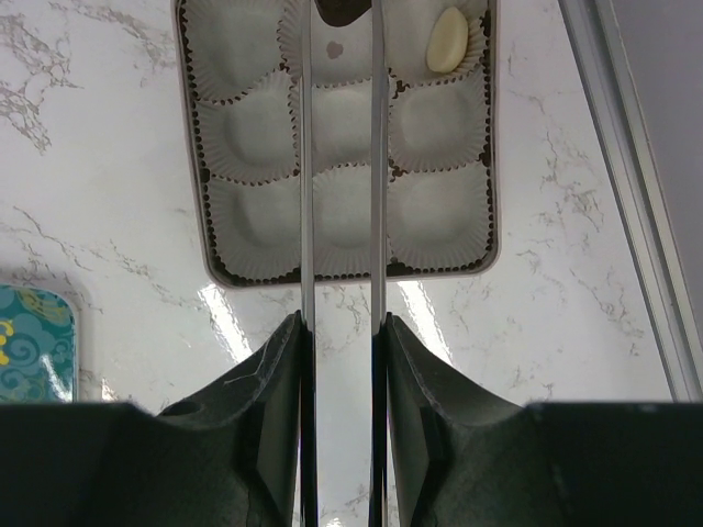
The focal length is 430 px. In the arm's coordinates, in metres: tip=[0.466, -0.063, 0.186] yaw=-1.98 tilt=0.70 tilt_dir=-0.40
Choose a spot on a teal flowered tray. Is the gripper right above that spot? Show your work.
Teal flowered tray: at (37, 321)
Spot straight below the gripper: (347, 261)
Gap right in the picture ≈ -0.236 m
Gap up in the picture ≈ -0.048 m
Picture right, in the arm's axes = (cos(yaw), sin(yaw)) = (cos(-1.98), sin(-1.98)) = (-0.398, -0.917)
Picture up, in the arm's axes = (-sin(yaw), cos(yaw)) = (0.917, -0.398)
Move = gap right × picture right + gap up × picture up = -0.236 × (-0.398, -0.917) + (-0.048) × (0.917, -0.398) = (0.050, 0.236) m
Goal = tip + move = (0.466, -0.063) + (0.050, 0.236) = (0.516, 0.173) m
Distance to move = √(0.050² + 0.236²) = 0.241 m
Lined up (within 0.02 m)? 0.241 ≥ 0.02, so no
